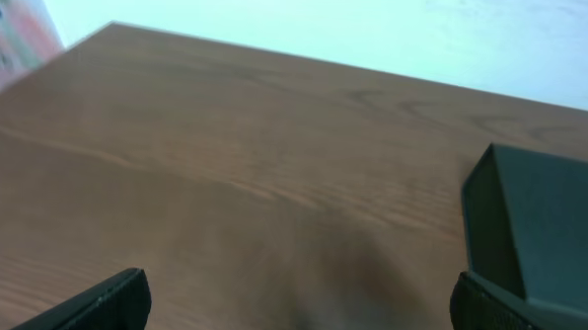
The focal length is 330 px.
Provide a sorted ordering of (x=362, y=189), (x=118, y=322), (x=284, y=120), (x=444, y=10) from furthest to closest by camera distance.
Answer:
(x=444, y=10)
(x=284, y=120)
(x=362, y=189)
(x=118, y=322)

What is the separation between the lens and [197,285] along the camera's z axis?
30.6 cm

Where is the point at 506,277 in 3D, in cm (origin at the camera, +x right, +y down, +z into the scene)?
(17.7, 9.4, 26.8)

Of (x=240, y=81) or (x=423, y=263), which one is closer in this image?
(x=423, y=263)

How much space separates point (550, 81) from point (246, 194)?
1.902ft

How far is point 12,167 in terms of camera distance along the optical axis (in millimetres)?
392

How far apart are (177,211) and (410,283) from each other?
0.256 m

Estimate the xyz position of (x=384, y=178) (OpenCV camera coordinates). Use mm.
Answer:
(116, 18, 420)

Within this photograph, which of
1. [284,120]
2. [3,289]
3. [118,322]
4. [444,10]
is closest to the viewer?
[118,322]

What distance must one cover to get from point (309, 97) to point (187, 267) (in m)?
0.331

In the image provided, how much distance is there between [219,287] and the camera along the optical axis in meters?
0.307

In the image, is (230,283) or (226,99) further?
(226,99)

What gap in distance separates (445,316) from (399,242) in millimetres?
83

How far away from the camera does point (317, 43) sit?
643 millimetres

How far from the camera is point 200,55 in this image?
61.4 centimetres

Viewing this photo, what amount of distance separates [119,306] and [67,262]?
29.7 centimetres

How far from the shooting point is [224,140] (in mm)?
452

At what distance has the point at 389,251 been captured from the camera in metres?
0.346

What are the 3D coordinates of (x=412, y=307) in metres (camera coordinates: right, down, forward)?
(0.111, 0.134, 0.305)

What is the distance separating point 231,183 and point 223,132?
98 millimetres

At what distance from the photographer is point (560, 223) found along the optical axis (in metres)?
0.282

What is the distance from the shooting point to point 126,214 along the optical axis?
0.358m

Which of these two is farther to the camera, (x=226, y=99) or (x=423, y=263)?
(x=226, y=99)
